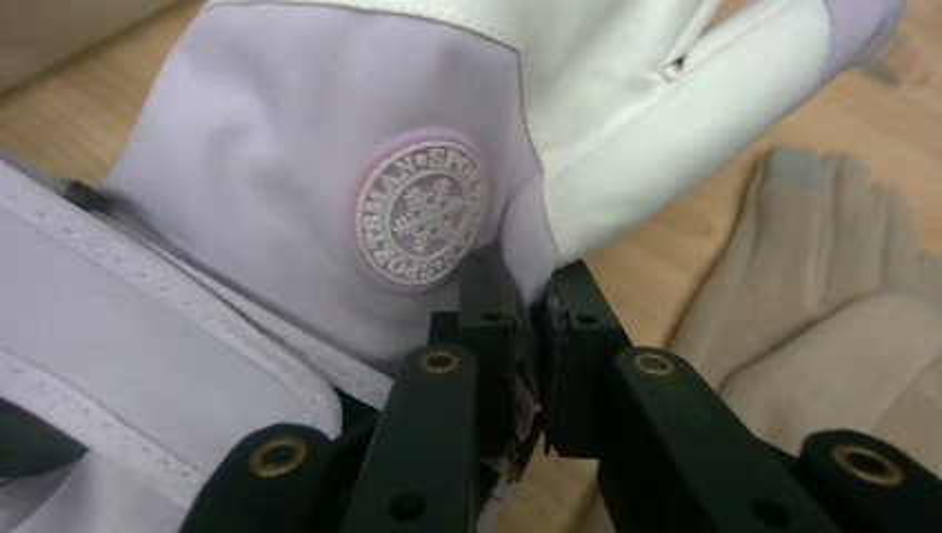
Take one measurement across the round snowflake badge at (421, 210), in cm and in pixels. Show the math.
Real size ≈ 2.3 cm
Endpoints: (371, 177), (471, 244)
Apparent size = sqrt((471 - 371)^2 + (244 - 177)^2) = 120 px
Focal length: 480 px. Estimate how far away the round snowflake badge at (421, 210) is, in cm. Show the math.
Distance = focal length * real size / apparent size = 480 * 2.3 / 120 = 9.2 cm
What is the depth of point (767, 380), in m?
0.146
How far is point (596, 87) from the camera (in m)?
0.095
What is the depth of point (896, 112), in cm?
23.3
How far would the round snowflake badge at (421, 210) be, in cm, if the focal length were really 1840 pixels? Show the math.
Distance = focal length * real size / apparent size = 1840 * 2.3 / 120 = 35.3 cm
